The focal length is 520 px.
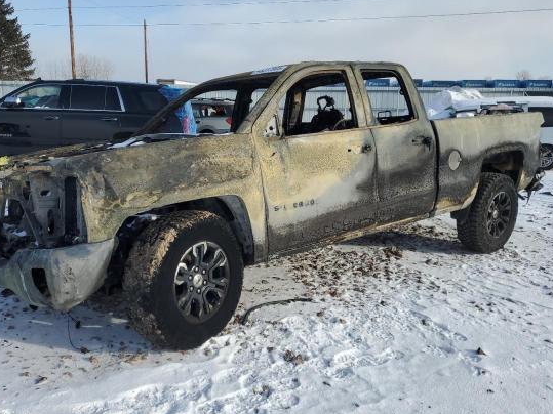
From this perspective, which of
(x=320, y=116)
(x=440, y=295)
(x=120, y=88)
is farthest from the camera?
(x=120, y=88)

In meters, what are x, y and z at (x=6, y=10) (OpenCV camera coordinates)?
(-27.49, -20.01, 51.96)

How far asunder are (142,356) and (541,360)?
2370mm

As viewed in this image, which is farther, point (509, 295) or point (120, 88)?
point (120, 88)

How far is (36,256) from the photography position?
2786 mm

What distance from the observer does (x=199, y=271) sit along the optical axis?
124 inches

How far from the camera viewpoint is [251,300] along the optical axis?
3.99m

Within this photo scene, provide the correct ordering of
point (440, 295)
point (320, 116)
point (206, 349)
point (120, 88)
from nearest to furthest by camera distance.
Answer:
1. point (206, 349)
2. point (440, 295)
3. point (320, 116)
4. point (120, 88)

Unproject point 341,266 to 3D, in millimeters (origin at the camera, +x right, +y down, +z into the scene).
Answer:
(604, 561, 4842)

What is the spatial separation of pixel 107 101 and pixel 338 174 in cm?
650

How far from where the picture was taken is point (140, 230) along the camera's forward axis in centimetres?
324

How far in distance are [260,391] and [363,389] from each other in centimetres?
55

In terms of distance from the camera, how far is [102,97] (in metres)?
9.07

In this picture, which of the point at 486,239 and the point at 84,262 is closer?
the point at 84,262

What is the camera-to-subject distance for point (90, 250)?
280cm

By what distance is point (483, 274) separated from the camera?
4.64 m

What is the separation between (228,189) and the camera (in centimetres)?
327

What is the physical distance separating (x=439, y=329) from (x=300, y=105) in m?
2.60

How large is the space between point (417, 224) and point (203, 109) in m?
9.20

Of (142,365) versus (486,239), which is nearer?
(142,365)

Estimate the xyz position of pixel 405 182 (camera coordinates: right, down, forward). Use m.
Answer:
(1.09, -0.20, 4.36)

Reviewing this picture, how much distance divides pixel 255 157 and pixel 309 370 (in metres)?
1.38

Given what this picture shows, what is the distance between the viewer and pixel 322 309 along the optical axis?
12.4 ft
